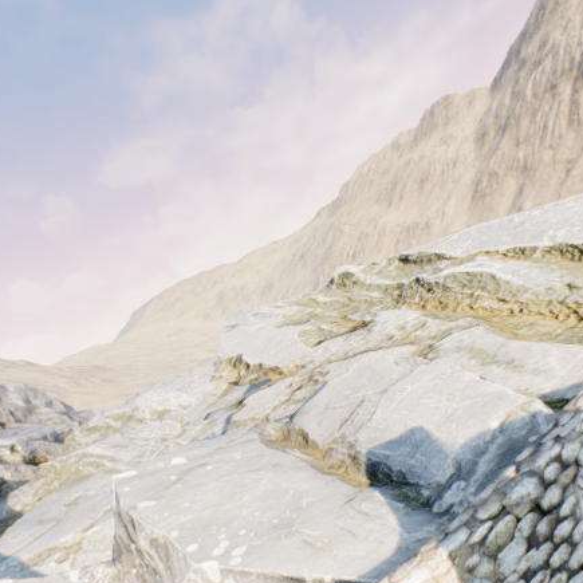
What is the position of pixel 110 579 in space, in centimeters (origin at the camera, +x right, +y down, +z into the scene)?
(-266, 432, 641)

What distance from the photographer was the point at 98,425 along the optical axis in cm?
1645

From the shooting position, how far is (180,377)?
1749cm

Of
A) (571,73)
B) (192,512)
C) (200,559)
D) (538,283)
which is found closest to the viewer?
(200,559)

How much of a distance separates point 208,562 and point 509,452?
4077mm

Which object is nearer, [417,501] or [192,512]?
[417,501]

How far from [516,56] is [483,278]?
8725 centimetres

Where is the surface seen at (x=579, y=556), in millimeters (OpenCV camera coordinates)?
(3181, 2932, 4237)

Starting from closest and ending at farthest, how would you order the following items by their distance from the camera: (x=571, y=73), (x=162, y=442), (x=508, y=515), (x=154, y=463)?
(x=508, y=515) → (x=154, y=463) → (x=162, y=442) → (x=571, y=73)

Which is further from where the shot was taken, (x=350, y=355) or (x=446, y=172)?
(x=446, y=172)

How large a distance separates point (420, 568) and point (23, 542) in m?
10.6

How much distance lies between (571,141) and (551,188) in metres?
6.80

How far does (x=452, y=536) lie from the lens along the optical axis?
3922mm

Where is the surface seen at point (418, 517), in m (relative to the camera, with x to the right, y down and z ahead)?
(1.63, 2.90, 5.14)

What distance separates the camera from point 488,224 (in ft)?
42.0

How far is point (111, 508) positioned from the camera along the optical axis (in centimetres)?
962

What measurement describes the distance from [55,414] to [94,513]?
19077 mm

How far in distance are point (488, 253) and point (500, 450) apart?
7.40 meters

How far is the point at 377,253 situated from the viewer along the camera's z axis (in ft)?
237

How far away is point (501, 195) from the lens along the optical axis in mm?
51204

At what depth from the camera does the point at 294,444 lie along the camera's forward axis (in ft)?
25.9

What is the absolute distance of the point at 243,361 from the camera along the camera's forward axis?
14.5 meters

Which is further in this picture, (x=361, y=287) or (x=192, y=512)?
(x=361, y=287)
